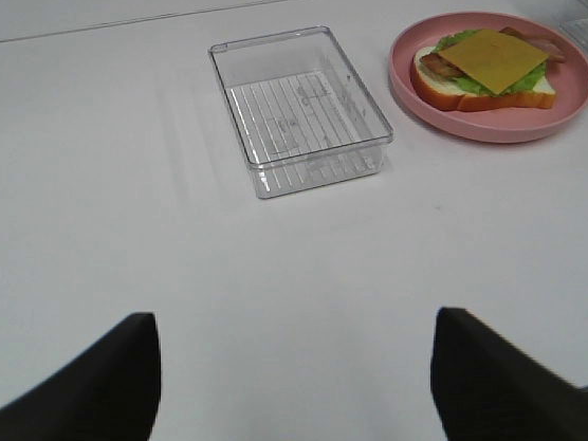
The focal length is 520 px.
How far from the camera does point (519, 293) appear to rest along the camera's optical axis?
1.342 feet

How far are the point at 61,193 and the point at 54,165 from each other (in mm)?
40

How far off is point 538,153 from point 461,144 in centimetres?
7.2

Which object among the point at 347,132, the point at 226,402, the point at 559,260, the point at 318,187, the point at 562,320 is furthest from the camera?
the point at 347,132

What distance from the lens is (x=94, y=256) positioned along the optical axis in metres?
0.434

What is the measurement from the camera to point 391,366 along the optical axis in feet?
1.219

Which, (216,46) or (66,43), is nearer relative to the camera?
(216,46)

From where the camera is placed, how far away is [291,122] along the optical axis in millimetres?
540

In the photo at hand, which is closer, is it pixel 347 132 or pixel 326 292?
pixel 326 292

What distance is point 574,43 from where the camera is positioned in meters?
0.621

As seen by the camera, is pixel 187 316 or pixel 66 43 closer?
pixel 187 316

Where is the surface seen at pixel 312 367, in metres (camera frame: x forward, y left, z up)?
(0.372, -0.013, -0.104)

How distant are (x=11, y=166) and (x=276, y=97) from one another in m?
0.272

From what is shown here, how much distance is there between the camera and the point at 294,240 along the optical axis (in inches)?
17.46

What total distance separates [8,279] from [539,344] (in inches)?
16.07

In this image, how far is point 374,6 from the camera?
68.4cm

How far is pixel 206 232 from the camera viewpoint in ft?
1.476

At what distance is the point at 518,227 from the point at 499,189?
0.147ft

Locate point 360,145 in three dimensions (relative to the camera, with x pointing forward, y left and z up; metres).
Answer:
(0.450, -0.057, 0.065)

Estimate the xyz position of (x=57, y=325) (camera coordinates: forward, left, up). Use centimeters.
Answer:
(39.5, 17.6, -7.8)

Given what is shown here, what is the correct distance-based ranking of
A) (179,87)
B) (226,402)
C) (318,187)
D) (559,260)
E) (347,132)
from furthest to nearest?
(179,87), (347,132), (318,187), (559,260), (226,402)

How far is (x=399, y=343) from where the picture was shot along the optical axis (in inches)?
15.09

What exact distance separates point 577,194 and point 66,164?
1.561ft
